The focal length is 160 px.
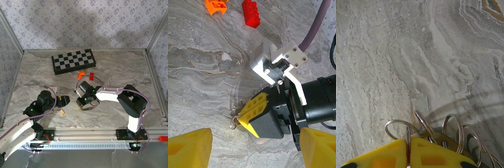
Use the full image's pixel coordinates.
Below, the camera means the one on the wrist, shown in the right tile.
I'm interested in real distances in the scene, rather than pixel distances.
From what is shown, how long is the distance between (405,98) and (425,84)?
0.02m

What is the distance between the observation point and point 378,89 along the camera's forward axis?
11.1 cm

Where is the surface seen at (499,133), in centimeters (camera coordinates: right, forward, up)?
(4.3, 8.7, -2.7)

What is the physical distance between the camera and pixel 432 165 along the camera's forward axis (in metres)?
0.07

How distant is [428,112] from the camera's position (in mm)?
100

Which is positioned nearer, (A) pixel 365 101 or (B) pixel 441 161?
(B) pixel 441 161

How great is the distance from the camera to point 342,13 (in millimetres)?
122

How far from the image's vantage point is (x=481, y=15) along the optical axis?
0.295 ft

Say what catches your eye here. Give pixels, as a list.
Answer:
- keyring [454,132]

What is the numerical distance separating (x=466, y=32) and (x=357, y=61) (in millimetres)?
80

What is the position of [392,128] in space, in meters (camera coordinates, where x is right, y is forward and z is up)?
(-0.020, 0.108, -0.031)

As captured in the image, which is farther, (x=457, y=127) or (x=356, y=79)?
(x=356, y=79)

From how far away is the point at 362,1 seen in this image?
0.12m

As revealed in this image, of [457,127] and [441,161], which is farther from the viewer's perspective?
[457,127]

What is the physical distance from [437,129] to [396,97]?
0.112ft

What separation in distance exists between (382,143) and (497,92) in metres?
0.08

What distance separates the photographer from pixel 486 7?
0.09 meters

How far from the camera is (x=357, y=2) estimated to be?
0.384 ft
